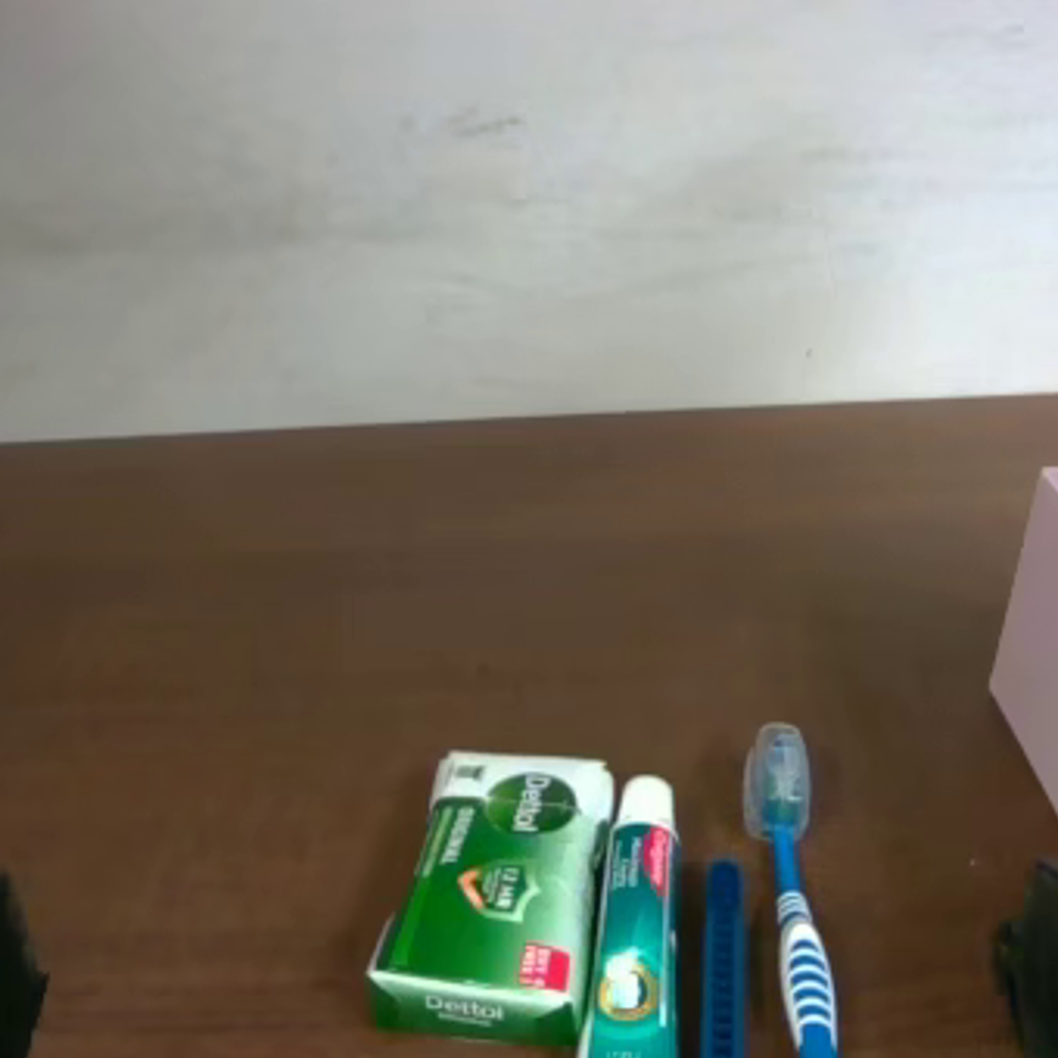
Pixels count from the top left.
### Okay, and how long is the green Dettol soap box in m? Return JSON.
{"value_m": 0.084}

